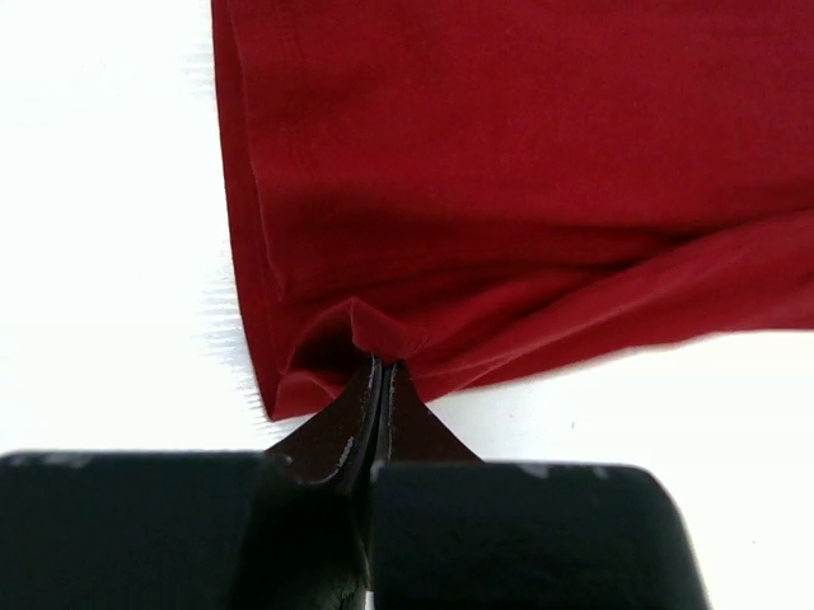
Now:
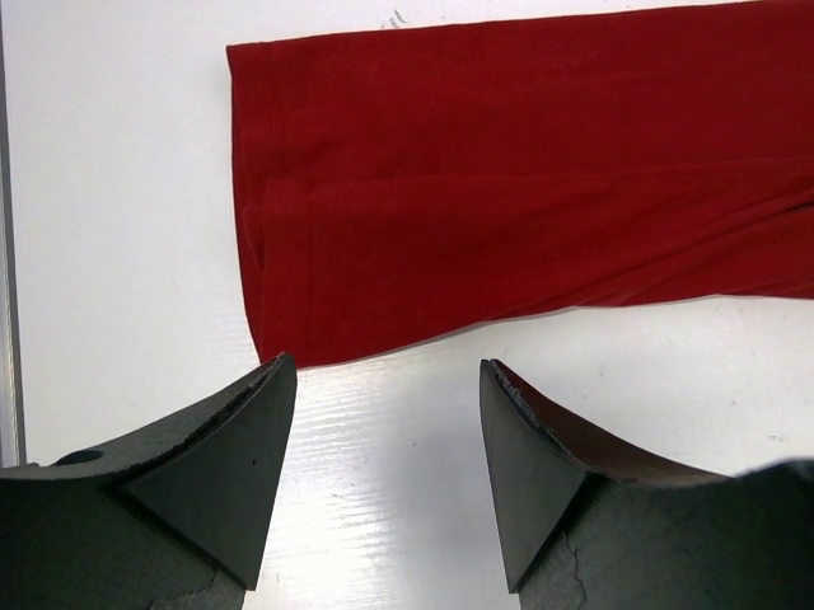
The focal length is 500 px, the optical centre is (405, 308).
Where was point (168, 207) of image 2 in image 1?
[121, 157]
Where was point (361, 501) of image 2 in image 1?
hidden
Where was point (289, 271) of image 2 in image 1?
[318, 265]
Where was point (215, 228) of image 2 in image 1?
[199, 192]
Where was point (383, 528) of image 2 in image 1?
hidden
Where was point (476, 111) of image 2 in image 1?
[558, 51]
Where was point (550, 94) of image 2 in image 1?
[645, 38]
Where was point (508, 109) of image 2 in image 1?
[595, 54]
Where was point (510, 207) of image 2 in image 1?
[588, 190]
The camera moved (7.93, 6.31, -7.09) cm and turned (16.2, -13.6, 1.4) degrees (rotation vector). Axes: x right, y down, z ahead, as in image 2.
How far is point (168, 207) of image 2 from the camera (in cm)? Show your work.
In image 1: (121, 157)
Lens distortion: small
With the camera's turn undone = (121, 157) rotated by (-16.2, 13.6, -1.4) degrees = (268, 315)
Parallax in y = 315 - 207 = 108 px
Pixels from centre = 315 - 308 = 7 px
Depth = (focal length × move down - pixels from centre × move ahead) / parallax = (500 × 6.31 - 7 × (-7.09)) / 108 = (3155 - (-49.63)) / 108 = 3204.63 / 108 = 29.7 cm
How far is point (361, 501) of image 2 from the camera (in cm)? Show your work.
In image 1: hidden, so can't triangulate
Estimated depth ≈ 27.8 cm
